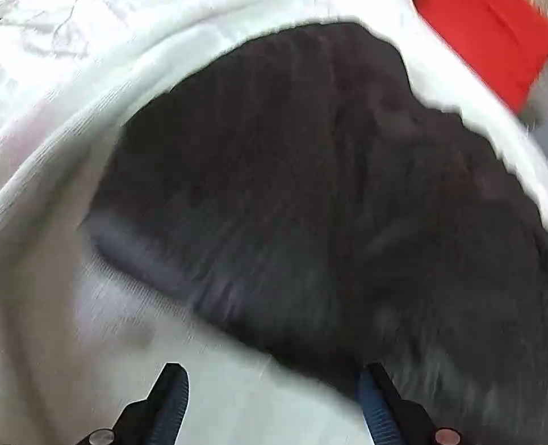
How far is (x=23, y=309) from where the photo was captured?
0.391ft

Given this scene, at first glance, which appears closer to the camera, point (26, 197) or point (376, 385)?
point (376, 385)

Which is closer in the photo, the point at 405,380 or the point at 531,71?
the point at 405,380

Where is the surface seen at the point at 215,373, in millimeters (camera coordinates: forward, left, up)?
(141, 26, -66)

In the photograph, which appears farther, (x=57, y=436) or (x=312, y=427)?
(x=312, y=427)

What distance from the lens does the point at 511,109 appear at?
688mm

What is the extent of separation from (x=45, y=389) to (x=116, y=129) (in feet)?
0.444

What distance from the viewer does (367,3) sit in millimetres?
454

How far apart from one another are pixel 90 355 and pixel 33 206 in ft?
0.246

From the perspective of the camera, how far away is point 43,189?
0.142m

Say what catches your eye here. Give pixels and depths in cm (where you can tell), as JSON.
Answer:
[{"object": "black garment", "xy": [329, 208]}, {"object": "red cloth", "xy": [482, 21], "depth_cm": 61.8}]

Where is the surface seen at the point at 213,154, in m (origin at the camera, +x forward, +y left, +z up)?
(0.135, 0.024, 0.027)

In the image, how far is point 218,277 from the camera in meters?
0.118

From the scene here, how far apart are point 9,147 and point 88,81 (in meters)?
0.063

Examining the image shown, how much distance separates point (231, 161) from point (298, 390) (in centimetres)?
11.0

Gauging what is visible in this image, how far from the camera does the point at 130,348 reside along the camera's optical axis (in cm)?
13.1

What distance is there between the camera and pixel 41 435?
0.101 metres

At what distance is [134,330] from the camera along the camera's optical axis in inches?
5.29
